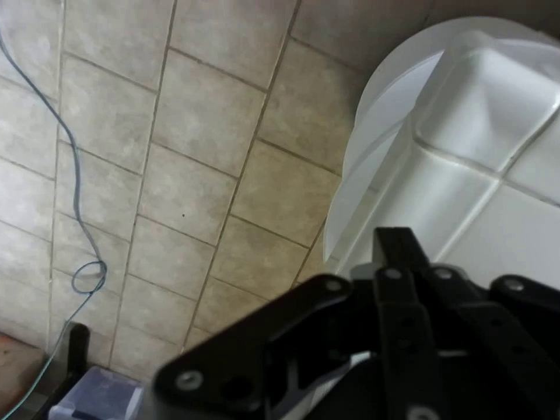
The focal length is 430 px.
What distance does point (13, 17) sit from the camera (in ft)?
4.309

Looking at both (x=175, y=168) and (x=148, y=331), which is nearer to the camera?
(x=175, y=168)

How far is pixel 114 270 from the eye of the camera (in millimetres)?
1774

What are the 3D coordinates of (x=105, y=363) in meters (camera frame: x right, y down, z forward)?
(-0.833, 0.736, 2.131)

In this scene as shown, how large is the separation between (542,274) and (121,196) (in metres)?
1.491

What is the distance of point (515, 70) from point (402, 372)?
18.0 centimetres

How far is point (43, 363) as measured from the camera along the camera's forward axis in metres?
2.192

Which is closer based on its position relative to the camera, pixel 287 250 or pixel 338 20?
pixel 338 20

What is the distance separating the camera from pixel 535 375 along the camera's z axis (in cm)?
7.5

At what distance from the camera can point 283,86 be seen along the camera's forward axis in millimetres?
1201

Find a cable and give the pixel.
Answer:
(75, 152)

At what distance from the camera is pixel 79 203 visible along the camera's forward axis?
163.0 centimetres

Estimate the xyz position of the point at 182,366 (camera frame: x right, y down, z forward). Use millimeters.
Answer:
(-20, 32, 91)

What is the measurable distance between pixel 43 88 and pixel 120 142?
0.276 metres

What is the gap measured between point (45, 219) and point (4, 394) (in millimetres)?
908

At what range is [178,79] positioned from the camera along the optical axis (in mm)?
1271

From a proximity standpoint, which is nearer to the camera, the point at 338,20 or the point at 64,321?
the point at 338,20

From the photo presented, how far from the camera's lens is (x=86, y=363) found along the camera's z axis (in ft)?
7.066
